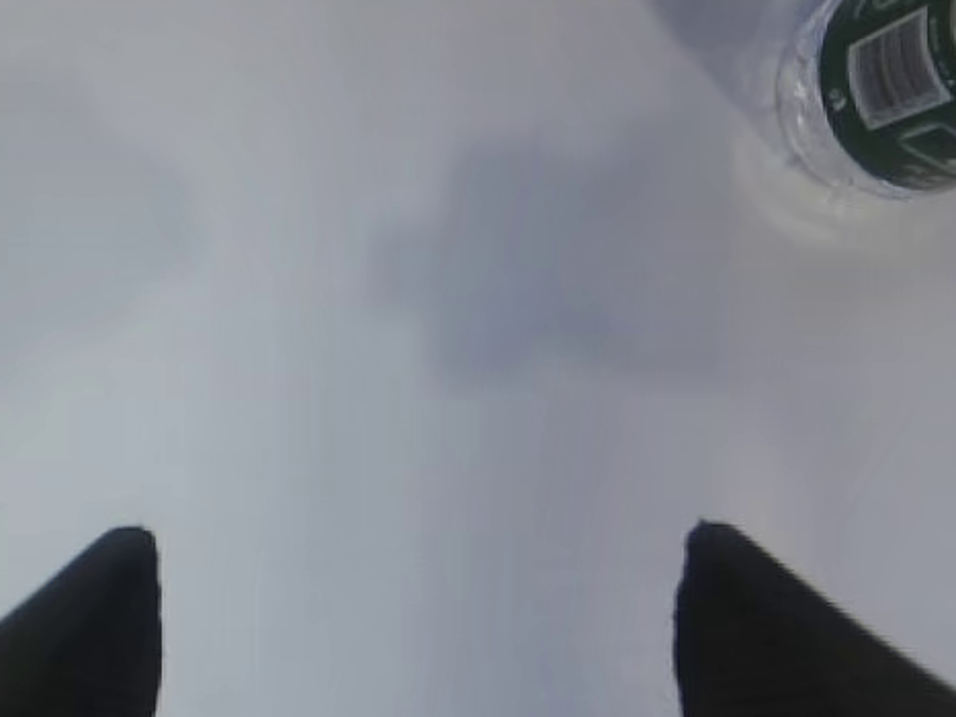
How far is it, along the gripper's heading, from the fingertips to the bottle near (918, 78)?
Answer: 118 mm
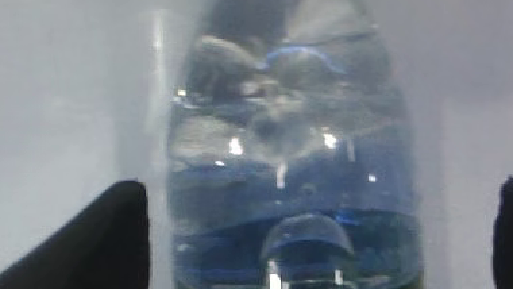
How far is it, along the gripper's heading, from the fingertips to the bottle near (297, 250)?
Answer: 13 mm
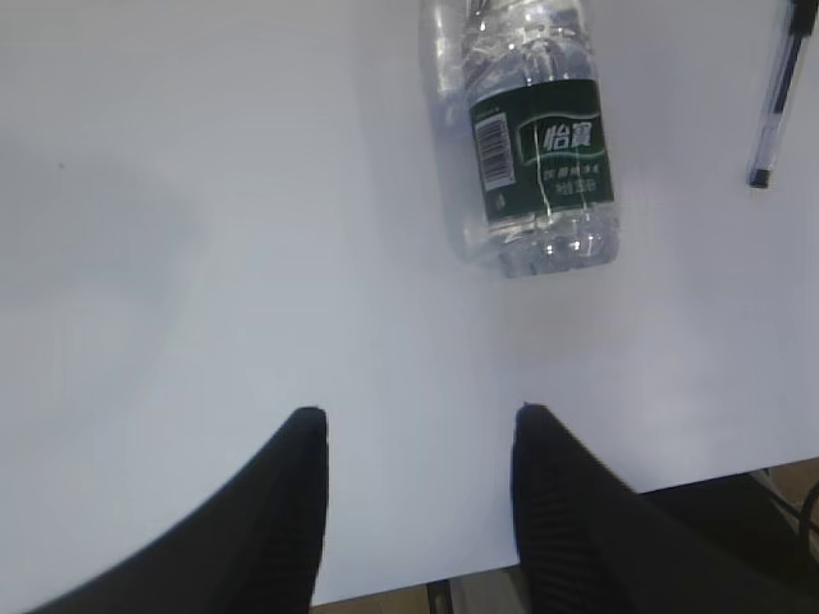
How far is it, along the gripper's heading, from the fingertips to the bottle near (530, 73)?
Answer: 186 mm
